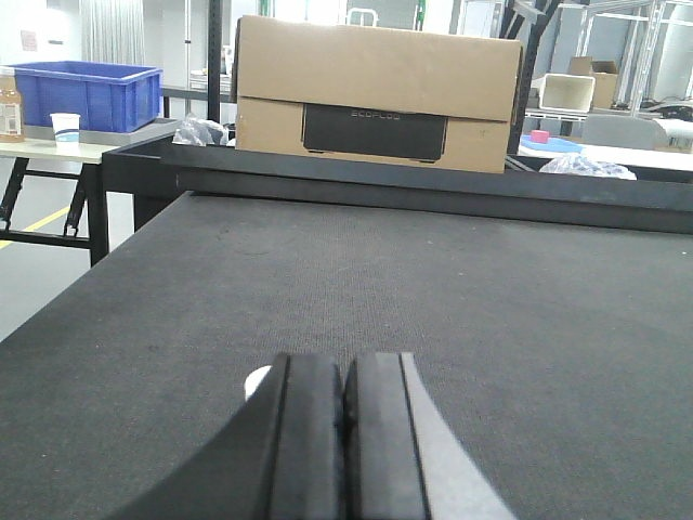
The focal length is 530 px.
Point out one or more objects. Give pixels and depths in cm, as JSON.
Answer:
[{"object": "blue bin", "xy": [92, 91], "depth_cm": 144.0}, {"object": "big cardboard box", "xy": [374, 91], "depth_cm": 88.4}]

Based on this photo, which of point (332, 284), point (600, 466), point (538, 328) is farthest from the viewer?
point (332, 284)

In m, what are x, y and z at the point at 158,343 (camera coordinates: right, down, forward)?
(-0.142, 0.086, 0.435)

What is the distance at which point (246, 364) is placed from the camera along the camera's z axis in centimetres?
41.4

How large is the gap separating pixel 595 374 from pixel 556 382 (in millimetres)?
45

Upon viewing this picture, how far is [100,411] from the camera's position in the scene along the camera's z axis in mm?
348

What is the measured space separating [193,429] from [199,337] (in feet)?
0.40

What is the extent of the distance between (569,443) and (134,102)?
1419 millimetres

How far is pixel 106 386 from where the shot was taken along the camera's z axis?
375mm

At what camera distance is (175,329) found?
459mm

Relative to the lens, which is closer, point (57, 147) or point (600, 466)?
point (600, 466)

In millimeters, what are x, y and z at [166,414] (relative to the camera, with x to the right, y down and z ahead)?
(-110, 115, 350)

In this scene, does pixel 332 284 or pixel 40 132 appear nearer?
pixel 332 284

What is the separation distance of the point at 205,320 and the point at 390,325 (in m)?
0.17

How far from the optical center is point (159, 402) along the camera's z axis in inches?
14.23

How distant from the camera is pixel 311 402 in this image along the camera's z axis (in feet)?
0.29

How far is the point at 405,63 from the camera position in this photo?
0.87 metres

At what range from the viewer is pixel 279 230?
0.76m
